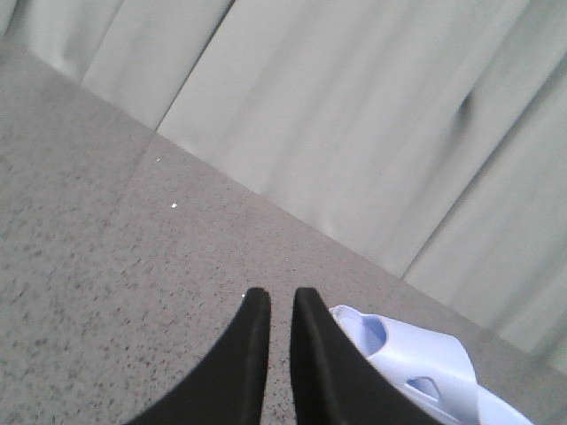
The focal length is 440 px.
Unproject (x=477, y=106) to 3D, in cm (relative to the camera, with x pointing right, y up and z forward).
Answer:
(26.5, 12.1, 60.4)

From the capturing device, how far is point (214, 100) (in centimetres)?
60.4

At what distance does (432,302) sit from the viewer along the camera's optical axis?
2.229ft

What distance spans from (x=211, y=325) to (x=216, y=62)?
38.4 centimetres

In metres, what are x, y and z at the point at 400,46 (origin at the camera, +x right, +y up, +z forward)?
(0.156, 0.200, 0.592)

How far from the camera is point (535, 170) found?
627mm

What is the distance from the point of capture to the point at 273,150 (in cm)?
63.1

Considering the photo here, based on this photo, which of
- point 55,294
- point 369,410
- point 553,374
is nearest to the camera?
point 369,410

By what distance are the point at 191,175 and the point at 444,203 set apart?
1.199 feet

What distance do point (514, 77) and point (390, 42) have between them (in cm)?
17.1

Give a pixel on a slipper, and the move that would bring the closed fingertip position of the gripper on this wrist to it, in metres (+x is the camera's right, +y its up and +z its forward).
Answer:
[425, 363], offset (0.114, -0.102, 0.238)

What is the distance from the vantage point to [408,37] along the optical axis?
0.59 metres

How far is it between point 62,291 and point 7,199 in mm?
94

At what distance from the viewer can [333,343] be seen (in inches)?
3.33

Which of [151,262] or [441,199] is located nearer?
[151,262]

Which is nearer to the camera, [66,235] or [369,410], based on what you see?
[369,410]

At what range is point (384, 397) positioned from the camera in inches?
2.69

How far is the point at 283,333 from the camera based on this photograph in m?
0.37
